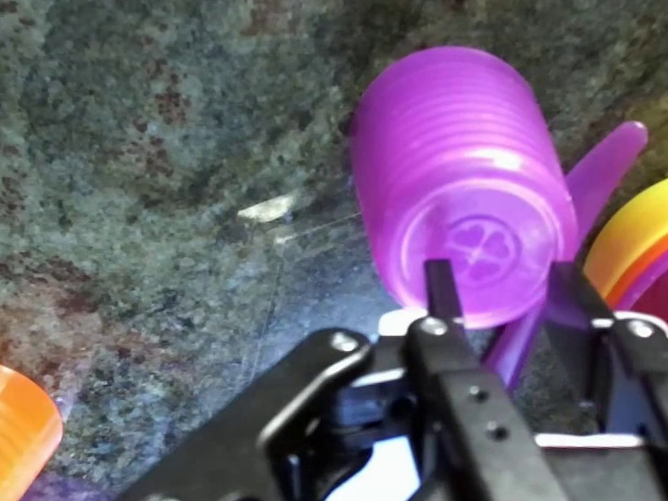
the upturned purple cup at (454, 118)/the purple knife at (601, 172) farther from lens - The purple knife
the counter at (166, 181) depth (from camera) - 25 centimeters
the upturned purple cup at (454, 118) measured width - 6 centimeters
point-to-point distance the counter at (166, 181)–the purple knife at (601, 172) - 18 centimeters
